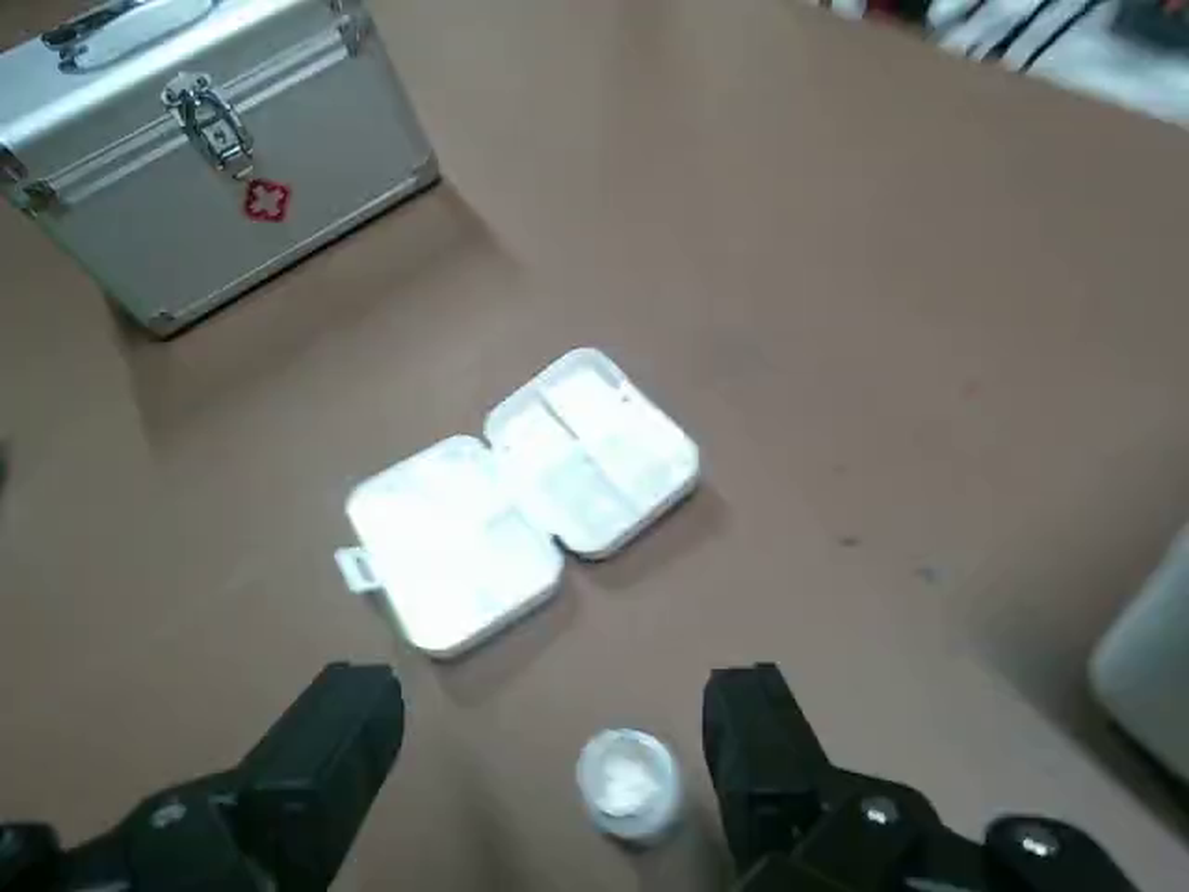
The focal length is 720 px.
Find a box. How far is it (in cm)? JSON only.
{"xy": [192, 144], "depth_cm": 45.1}
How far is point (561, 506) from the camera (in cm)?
34.2
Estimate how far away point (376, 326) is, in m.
0.480
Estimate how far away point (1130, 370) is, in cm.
33.1
